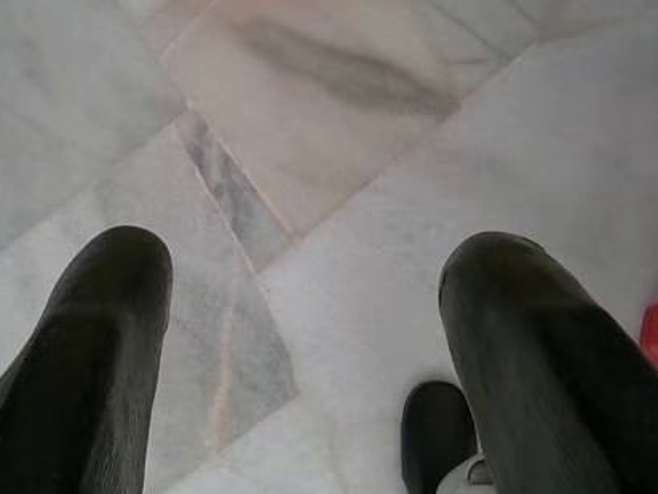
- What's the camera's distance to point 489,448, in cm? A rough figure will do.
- Close to 9 cm.
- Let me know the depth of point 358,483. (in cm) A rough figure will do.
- 64 cm.
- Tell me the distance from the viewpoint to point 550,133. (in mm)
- 689 mm, roughly.
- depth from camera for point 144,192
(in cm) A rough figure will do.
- I'd estimate 70 cm.
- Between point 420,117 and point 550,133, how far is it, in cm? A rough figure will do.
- It comes to 13 cm.
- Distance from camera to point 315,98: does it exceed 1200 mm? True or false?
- false
